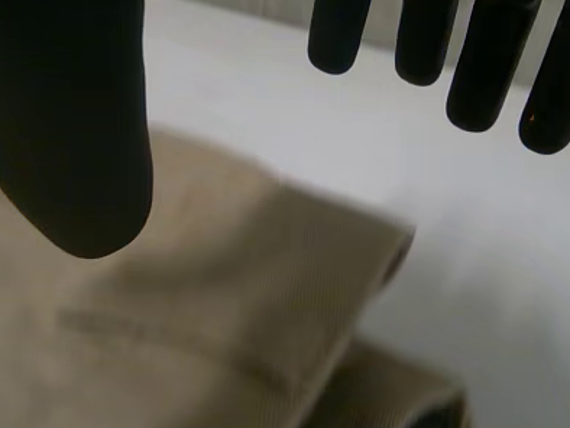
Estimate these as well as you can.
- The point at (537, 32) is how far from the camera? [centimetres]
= 49.4
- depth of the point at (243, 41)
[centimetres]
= 54.6
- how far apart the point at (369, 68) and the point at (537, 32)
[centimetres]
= 15.7
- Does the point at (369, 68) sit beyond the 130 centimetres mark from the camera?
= No.
